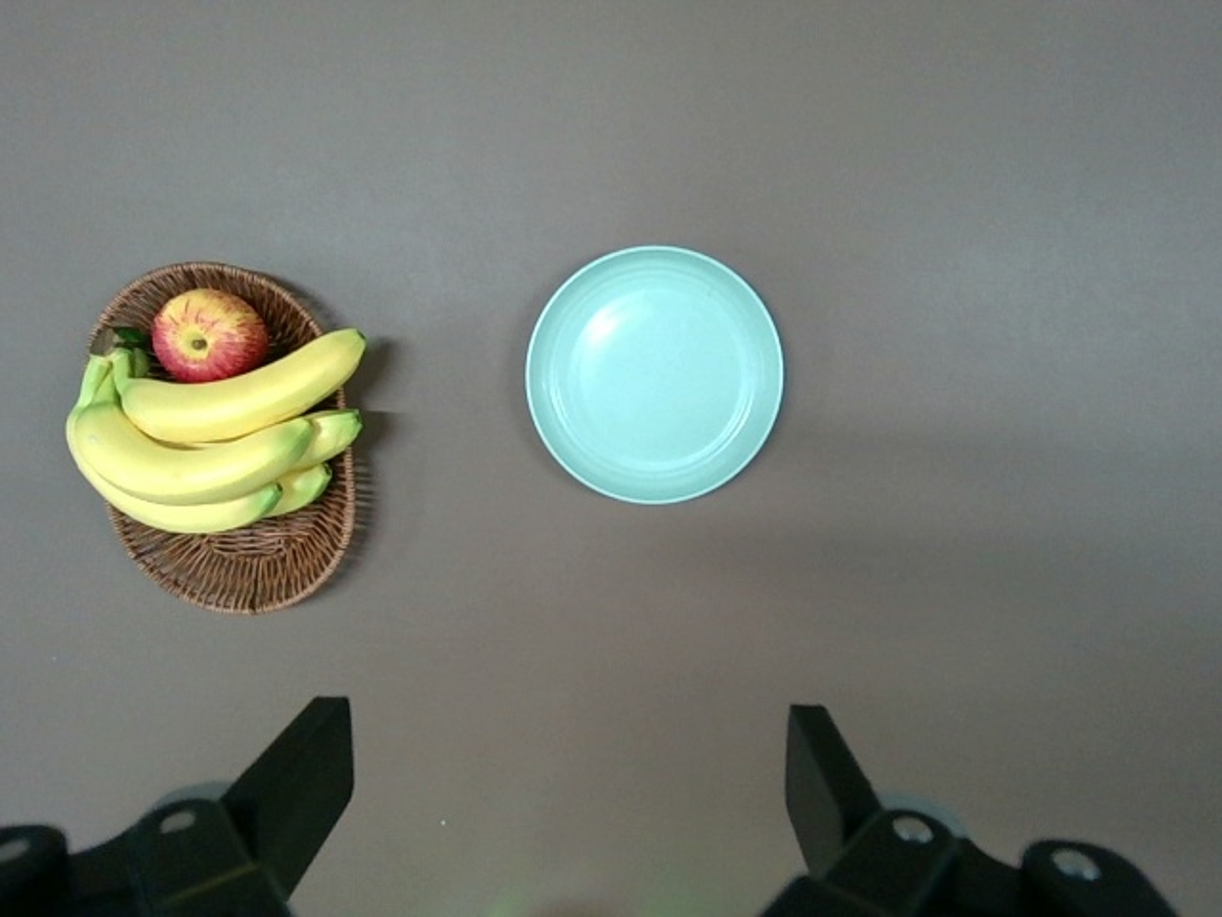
**Question:** Can I get the width of the plate near (x=655, y=367)?
**Answer:** 0.197m

**Question:** Length of the straight line joining the plate near (x=655, y=367) and the basket near (x=270, y=564)?
**Answer:** 0.361m

